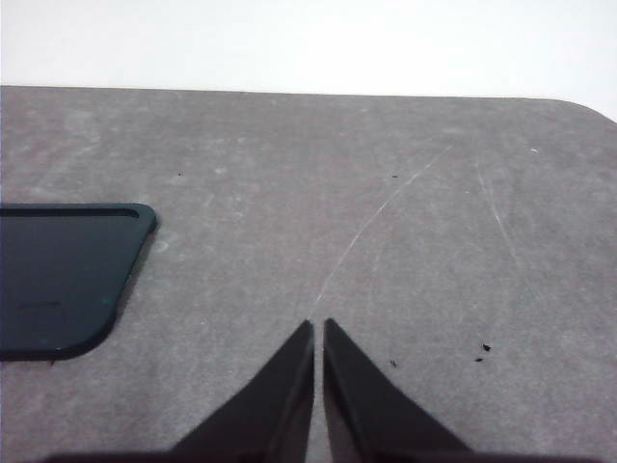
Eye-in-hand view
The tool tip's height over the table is 113 mm.
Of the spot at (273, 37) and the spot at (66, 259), the spot at (66, 259) is lower.
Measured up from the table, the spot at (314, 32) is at 89 mm.
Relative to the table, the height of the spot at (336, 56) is 58 mm.
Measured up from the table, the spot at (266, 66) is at 40 mm.
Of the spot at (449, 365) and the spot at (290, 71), the spot at (290, 71) is higher.
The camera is 207 mm above the table.
